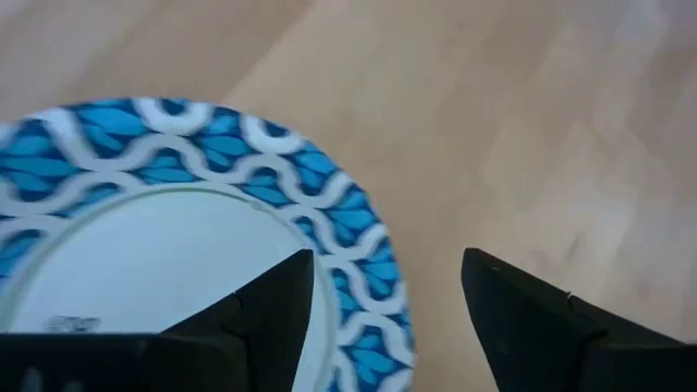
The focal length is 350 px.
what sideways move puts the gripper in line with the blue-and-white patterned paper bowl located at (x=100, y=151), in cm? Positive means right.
-9.9
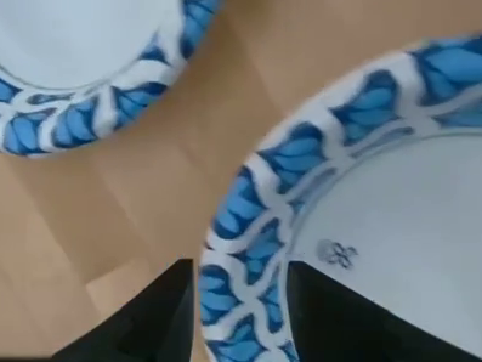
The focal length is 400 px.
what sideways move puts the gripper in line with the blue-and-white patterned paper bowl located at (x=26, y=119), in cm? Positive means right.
-8.4
